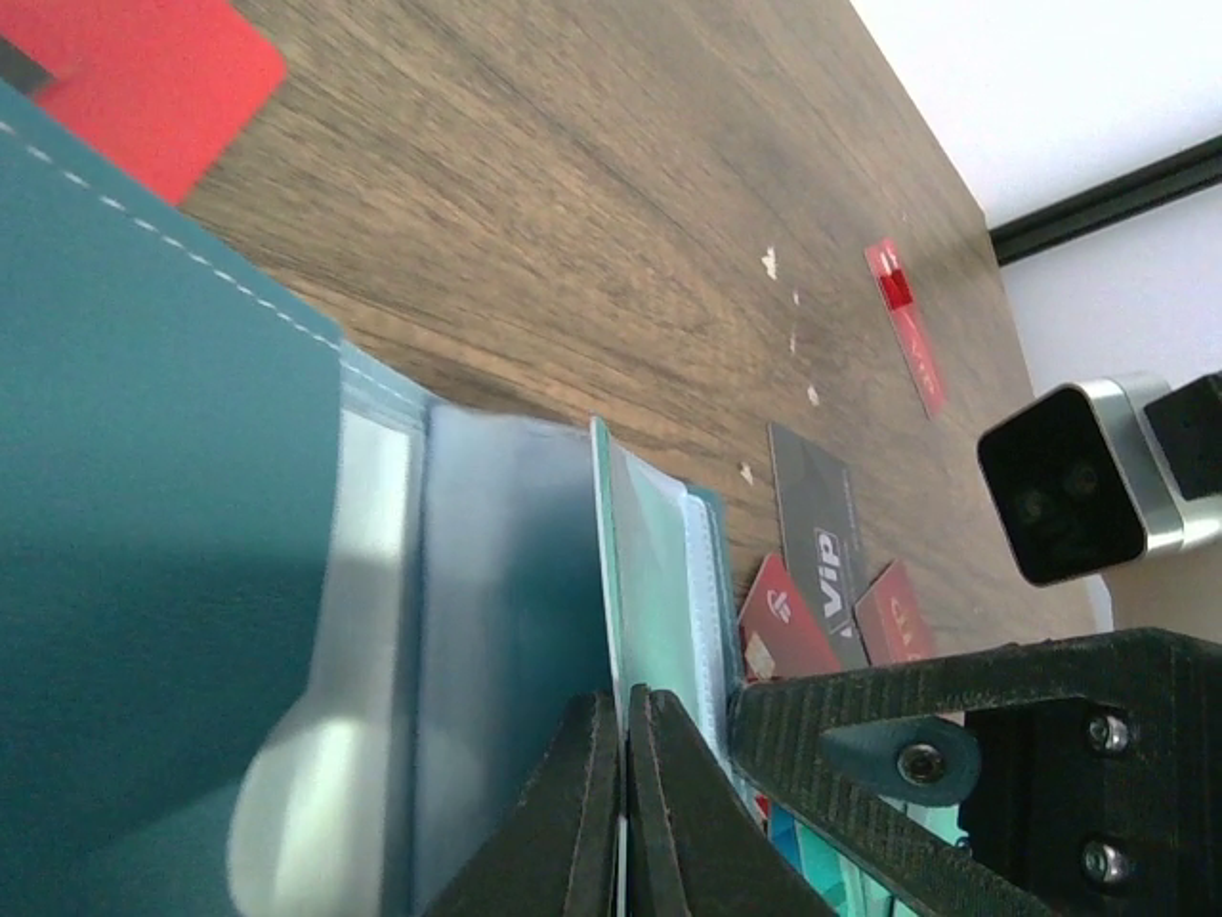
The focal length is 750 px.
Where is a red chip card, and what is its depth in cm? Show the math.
Pixel: (884, 258)
Endpoints: (878, 246), (939, 409)
Size in pixels = √((939 - 878)² + (409 - 246)²) = 174 px
Actual size ≈ 8.5 cm
Depth = focal length · actual size / size in pixels = 750 · 8.5 / 174 = 36.6 cm
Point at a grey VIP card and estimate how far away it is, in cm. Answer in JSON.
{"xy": [821, 535], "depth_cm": 21.7}
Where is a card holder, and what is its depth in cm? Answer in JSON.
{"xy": [312, 597], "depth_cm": 8.5}
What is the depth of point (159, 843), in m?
0.07
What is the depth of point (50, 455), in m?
0.07
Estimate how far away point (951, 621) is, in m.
0.29
